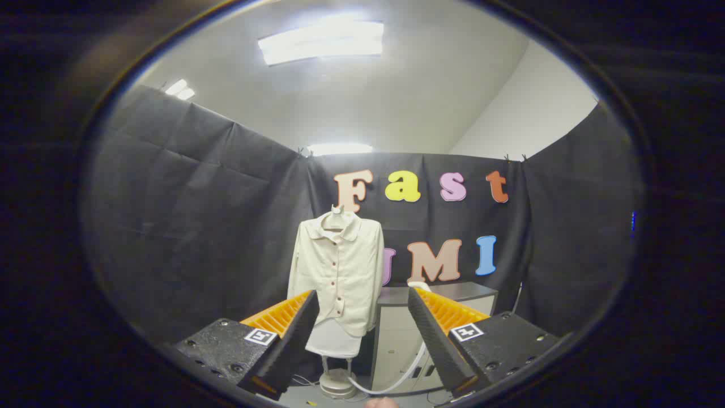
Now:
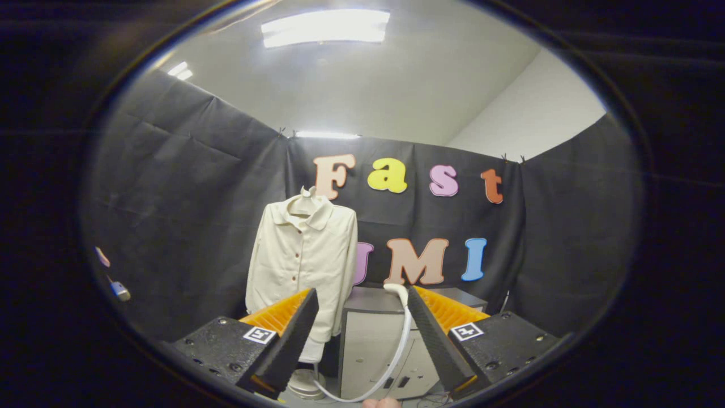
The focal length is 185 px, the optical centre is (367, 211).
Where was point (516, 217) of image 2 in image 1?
[522, 214]
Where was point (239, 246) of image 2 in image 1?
[276, 260]
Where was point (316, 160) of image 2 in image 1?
[336, 177]
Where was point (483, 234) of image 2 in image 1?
[492, 232]
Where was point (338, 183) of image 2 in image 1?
[359, 197]
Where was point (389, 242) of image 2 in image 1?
[409, 246]
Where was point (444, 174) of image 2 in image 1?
[453, 181]
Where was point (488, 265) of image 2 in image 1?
[499, 259]
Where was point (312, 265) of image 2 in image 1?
[348, 271]
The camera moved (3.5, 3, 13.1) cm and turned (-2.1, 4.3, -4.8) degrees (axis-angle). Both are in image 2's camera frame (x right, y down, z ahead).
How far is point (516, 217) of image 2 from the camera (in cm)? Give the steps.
Same point in image 1: (522, 214)
Lens distortion: too large to triangulate
Depth by eye: about 100.5 cm
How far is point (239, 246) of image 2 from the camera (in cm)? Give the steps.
Same point in image 1: (276, 260)
Lens distortion: too large to triangulate
Depth by eye: about 71.7 cm
